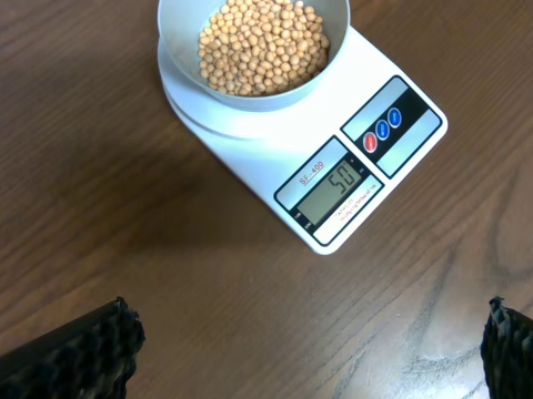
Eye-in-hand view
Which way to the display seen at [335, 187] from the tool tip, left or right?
Right
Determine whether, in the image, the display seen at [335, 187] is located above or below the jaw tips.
Above
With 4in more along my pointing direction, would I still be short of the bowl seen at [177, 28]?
Yep
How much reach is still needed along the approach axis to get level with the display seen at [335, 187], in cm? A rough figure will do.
18cm
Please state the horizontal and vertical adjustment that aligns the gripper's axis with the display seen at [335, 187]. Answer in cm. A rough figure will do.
Right 2cm; down 4cm
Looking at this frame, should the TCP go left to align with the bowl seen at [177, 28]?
Yep
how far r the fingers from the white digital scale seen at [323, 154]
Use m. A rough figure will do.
0.19m
